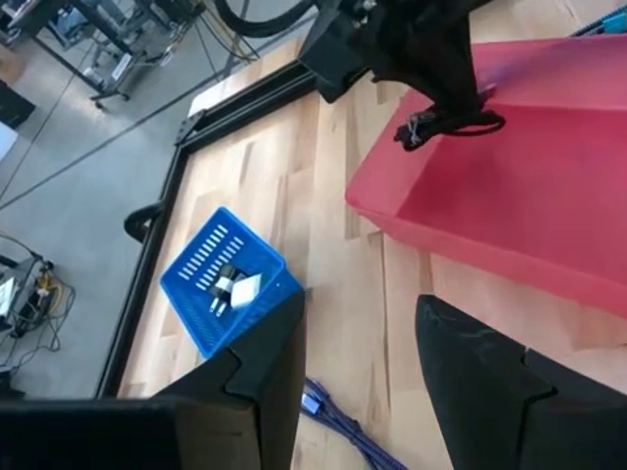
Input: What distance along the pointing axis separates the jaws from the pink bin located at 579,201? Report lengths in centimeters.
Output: 22 centimetres
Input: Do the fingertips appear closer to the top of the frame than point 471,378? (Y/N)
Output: Y
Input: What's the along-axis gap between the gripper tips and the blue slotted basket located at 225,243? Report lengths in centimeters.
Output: 37 centimetres
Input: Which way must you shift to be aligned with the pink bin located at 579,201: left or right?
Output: right
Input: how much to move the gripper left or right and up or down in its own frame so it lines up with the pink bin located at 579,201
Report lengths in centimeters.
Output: right 18 centimetres, down 3 centimetres
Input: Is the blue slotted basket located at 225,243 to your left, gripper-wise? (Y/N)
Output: Y
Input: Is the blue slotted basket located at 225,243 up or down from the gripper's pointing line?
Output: down
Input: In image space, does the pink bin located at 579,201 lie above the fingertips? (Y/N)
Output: Y
